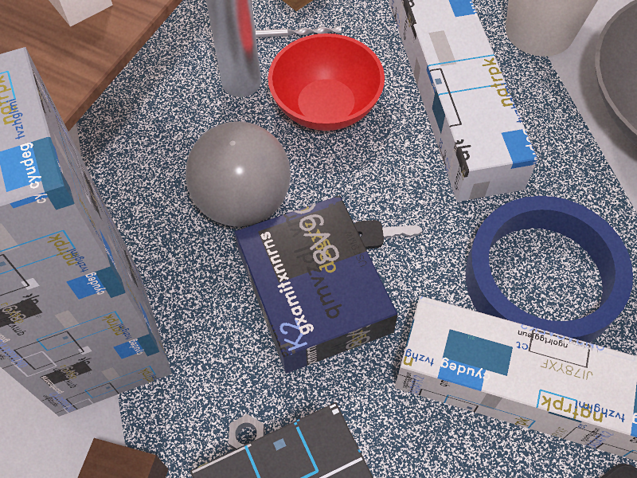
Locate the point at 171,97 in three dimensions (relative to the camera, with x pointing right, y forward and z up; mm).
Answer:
(-109, 544, 104)

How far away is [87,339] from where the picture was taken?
0.363m

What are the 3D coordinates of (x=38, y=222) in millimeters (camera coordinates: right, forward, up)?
(-103, 272, 6)

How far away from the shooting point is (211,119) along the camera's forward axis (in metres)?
0.534

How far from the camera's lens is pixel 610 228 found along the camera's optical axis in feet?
1.508

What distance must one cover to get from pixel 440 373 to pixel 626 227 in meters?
0.181

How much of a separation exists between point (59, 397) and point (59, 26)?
199 mm

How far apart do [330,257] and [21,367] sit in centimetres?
18.2

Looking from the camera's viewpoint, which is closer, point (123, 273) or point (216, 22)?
point (123, 273)

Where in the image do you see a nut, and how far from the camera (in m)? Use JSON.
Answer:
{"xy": [240, 425], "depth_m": 0.419}

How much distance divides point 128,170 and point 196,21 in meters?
0.146

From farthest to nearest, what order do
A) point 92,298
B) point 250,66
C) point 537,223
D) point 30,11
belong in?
point 250,66, point 537,223, point 30,11, point 92,298

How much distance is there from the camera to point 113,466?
38.2cm

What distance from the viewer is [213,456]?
1.373ft

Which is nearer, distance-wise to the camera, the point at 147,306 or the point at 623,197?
the point at 147,306

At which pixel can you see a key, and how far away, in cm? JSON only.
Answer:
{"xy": [378, 233], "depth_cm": 48.3}

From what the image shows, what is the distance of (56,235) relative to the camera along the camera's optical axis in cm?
28.3

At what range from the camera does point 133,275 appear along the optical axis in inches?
16.36

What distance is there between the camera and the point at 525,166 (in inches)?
18.69
